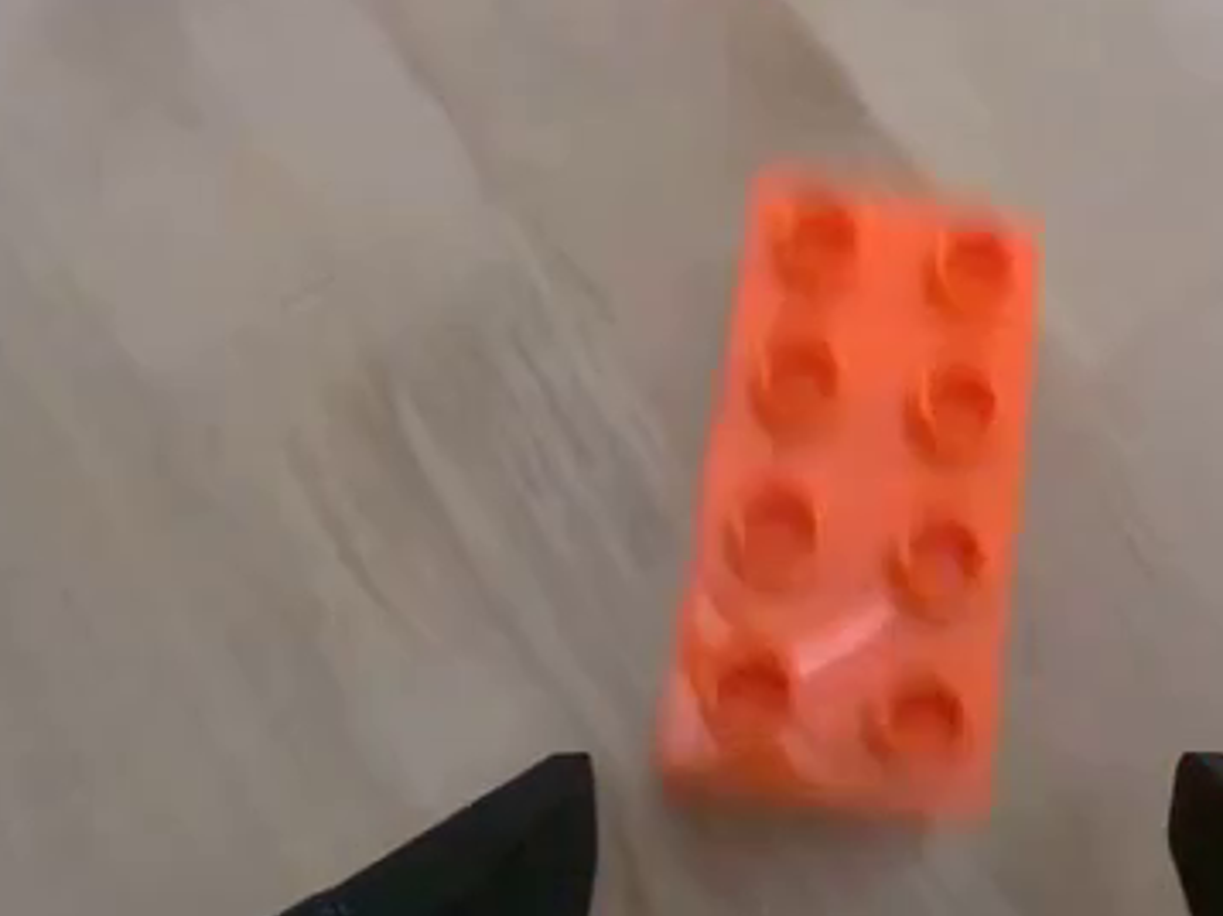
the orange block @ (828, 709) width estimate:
31 millimeters
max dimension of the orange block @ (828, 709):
63 millimeters
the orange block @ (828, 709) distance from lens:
103 millimeters
